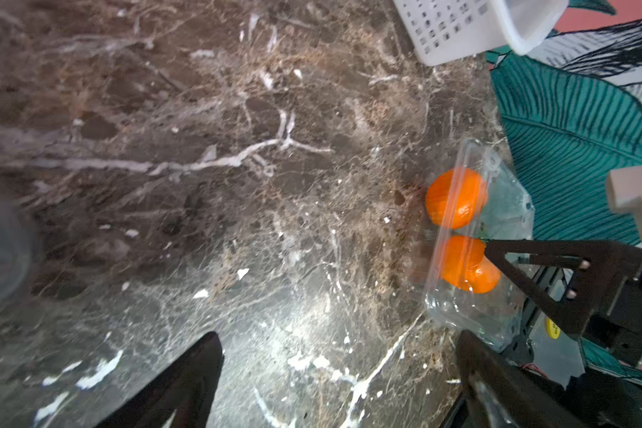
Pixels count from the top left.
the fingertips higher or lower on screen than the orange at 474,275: Lower
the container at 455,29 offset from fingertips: Right 12.2 cm, up 13.0 cm, forward 23.5 cm
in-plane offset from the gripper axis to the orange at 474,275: Right 13.0 cm, down 6.7 cm
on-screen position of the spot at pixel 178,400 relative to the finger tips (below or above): Below
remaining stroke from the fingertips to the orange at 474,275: 11.2 cm
